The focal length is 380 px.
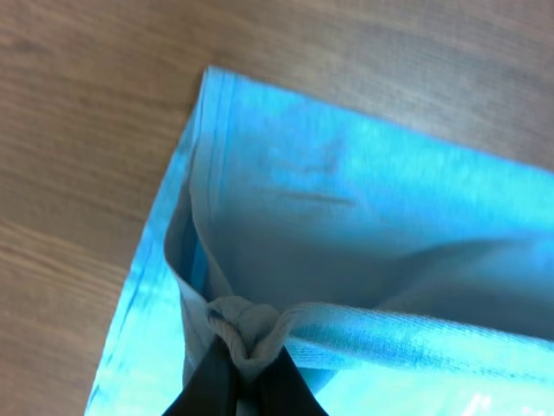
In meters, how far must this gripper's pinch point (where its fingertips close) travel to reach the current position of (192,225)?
0.155

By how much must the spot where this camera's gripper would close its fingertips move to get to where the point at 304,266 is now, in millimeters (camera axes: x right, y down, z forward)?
(25, 4, 152)

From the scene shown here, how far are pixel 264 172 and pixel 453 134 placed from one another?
12.3 centimetres

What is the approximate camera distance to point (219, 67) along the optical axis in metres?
0.234

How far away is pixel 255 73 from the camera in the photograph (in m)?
0.236

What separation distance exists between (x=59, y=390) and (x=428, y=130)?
13.09 inches

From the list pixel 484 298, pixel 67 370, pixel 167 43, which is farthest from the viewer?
pixel 67 370

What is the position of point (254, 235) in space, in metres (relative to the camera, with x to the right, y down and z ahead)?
(-0.015, 0.018, 0.244)

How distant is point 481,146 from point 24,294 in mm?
335

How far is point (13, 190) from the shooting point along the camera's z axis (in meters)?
0.245

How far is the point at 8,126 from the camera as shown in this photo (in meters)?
0.237

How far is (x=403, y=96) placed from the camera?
24.2 cm

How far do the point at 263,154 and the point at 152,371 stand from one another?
18.5cm

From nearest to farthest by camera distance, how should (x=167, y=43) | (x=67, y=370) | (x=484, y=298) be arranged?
(x=167, y=43) < (x=484, y=298) < (x=67, y=370)

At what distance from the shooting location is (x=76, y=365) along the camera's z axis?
0.907ft

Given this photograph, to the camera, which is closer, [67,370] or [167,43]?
[167,43]

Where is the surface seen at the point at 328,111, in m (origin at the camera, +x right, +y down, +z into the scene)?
(0.032, -0.060, 0.237)

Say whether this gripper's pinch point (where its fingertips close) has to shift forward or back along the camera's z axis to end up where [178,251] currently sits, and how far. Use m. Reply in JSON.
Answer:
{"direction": "forward", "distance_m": 0.148}

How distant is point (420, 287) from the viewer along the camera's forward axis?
0.821 ft

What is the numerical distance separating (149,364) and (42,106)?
0.198 metres

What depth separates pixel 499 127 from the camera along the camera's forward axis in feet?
0.813

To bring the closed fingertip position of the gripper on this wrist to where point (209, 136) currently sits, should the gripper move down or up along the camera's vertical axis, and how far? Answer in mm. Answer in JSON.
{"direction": "up", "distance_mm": 79}

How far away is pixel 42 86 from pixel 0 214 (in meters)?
0.095

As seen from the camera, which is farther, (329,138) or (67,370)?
(67,370)

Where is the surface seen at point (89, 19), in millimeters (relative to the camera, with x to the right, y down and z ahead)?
(-118, -119, 226)

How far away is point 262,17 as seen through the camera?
230 millimetres

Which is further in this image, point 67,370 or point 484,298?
point 67,370
